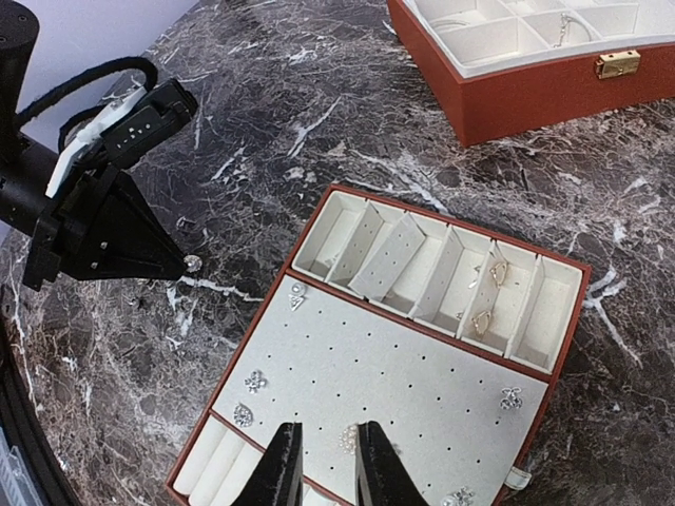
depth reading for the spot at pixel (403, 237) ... 7.6 inches.
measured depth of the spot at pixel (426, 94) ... 10.1 inches.
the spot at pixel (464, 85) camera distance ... 6.9 inches.
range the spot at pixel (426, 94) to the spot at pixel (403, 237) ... 5.4 inches.
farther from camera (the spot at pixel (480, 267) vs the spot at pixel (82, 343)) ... The spot at pixel (82, 343).
